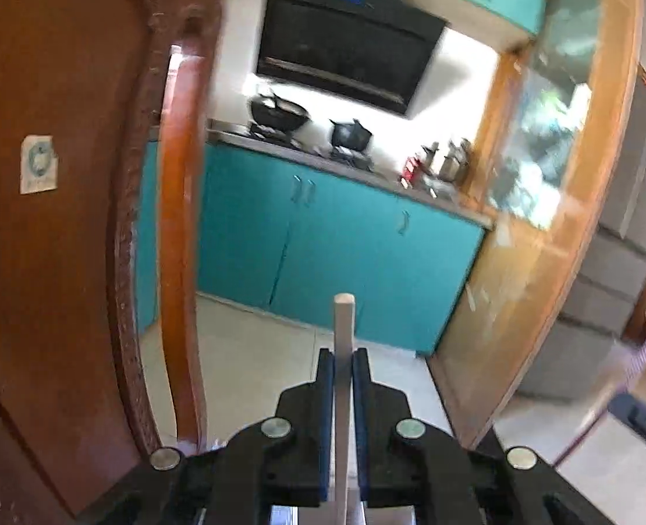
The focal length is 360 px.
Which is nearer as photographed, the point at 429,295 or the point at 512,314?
the point at 512,314

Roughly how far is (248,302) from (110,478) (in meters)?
1.548

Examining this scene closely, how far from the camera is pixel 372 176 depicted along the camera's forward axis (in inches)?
58.74

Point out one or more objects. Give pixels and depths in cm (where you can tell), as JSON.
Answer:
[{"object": "pale wooden chopstick", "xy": [343, 327], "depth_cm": 11.6}, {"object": "wood-framed glass partition", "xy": [547, 141]}]

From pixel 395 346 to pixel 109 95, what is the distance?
1757 millimetres

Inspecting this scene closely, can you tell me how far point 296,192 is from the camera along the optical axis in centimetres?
153.7

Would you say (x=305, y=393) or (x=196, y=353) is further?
(x=196, y=353)

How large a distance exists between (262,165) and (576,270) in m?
1.288

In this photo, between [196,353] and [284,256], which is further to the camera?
[284,256]

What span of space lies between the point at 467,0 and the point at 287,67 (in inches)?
40.34

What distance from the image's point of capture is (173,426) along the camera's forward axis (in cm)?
93.2

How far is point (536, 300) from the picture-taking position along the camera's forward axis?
1.060 m

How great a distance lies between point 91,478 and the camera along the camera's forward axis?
0.510 ft

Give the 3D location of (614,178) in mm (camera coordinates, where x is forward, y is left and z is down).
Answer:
(1268, -1398, -418)

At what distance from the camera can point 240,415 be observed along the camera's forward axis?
42.81 inches

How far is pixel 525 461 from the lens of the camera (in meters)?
0.061

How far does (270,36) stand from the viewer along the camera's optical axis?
160.9 cm

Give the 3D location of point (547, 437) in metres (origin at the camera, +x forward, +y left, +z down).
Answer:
(1.334, -1.085, 0.854)
